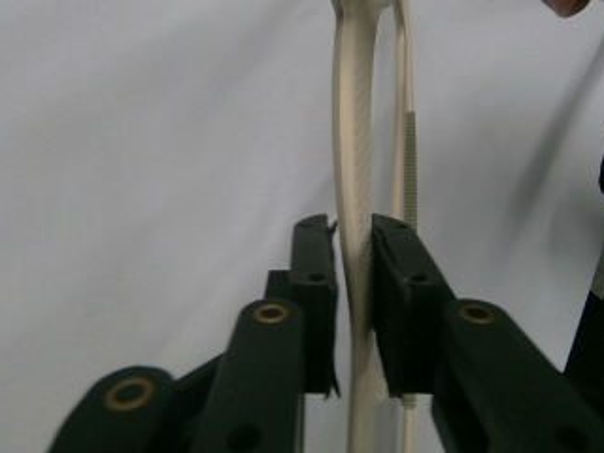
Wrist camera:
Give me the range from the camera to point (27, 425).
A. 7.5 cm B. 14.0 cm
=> B.
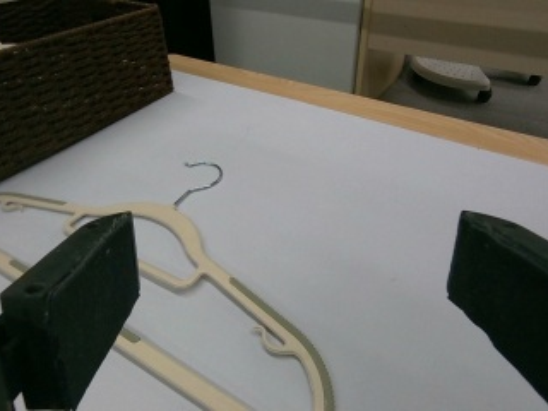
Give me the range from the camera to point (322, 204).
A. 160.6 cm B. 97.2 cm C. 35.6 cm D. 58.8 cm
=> C.
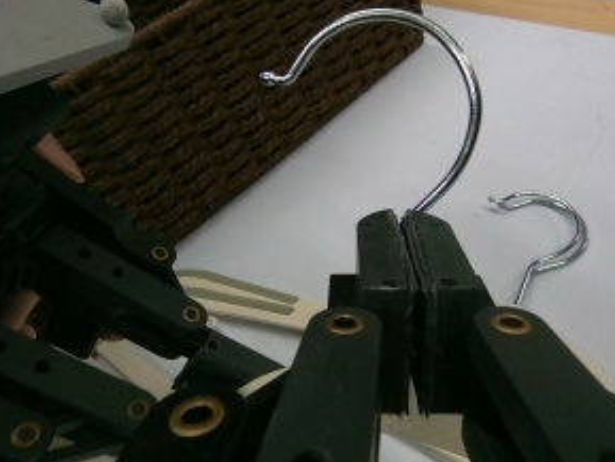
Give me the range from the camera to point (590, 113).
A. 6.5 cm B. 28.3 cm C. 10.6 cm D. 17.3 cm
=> B.
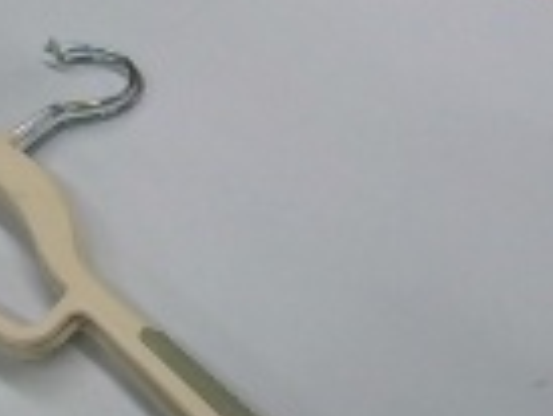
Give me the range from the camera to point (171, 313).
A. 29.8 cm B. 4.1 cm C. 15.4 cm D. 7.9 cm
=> A.
